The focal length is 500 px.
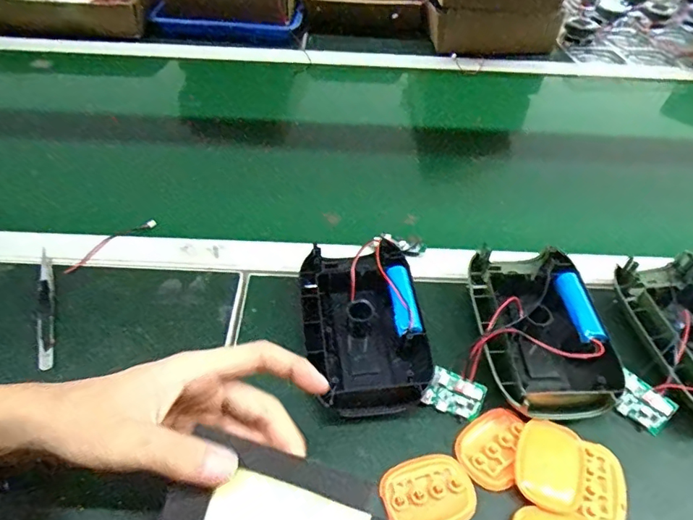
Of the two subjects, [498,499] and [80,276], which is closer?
[498,499]

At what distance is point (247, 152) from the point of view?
0.693m

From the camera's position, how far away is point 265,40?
76.9cm

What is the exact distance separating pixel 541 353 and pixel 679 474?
0.412 ft

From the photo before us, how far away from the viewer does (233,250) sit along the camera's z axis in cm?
48.3

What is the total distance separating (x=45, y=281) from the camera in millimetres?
438

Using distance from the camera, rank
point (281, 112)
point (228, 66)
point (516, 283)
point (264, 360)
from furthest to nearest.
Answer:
point (281, 112)
point (228, 66)
point (516, 283)
point (264, 360)

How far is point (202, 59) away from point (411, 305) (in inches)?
20.63

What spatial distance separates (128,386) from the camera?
26.7 cm

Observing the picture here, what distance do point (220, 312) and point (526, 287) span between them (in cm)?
26.7

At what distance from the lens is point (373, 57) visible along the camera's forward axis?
803mm

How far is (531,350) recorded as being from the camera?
0.433 meters

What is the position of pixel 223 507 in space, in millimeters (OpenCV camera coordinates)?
(-58, 117, 239)

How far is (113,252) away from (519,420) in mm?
375

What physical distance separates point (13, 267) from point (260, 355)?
0.300 m

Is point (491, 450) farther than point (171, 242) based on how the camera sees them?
No

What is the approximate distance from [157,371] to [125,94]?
0.631 metres

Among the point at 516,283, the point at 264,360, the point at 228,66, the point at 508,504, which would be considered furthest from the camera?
the point at 228,66

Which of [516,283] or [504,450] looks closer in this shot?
[504,450]

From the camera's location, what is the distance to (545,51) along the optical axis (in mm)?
826

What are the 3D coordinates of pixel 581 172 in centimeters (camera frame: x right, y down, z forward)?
(37.3, -13.9, 80.1)

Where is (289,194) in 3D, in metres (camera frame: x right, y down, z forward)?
(-0.087, -0.100, 0.771)

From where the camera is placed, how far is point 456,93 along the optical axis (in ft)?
2.781
